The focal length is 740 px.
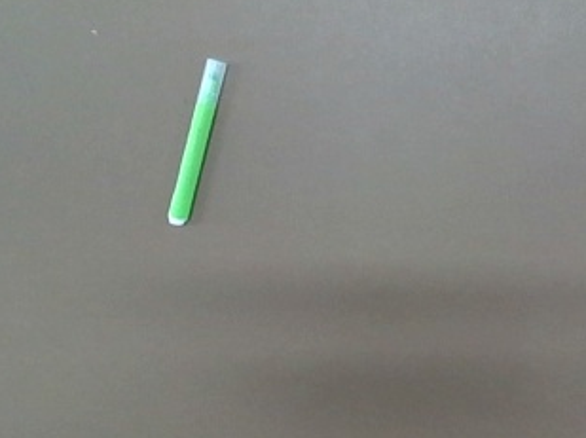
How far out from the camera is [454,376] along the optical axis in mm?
577

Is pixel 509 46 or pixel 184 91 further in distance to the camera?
pixel 184 91

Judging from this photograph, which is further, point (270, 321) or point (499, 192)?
point (270, 321)

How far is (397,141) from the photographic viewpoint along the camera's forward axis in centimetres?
56.1

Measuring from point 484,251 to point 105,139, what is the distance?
309mm

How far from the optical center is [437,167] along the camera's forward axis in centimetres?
55.8

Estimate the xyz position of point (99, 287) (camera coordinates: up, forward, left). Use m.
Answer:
(-0.054, 0.620, 0.152)

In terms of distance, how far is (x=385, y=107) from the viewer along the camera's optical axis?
1.833 feet

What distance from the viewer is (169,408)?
0.624 meters

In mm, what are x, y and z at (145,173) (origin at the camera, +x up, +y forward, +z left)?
(36, 601, 113)

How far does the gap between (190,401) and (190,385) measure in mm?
13

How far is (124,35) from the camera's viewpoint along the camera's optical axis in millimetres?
588

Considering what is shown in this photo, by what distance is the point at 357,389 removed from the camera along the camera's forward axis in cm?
59.3

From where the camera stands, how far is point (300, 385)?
601 millimetres

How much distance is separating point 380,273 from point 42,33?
32.0cm

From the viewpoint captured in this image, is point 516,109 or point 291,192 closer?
point 516,109

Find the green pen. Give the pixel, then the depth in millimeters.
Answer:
(194, 145), 581 millimeters

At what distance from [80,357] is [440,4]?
402 mm
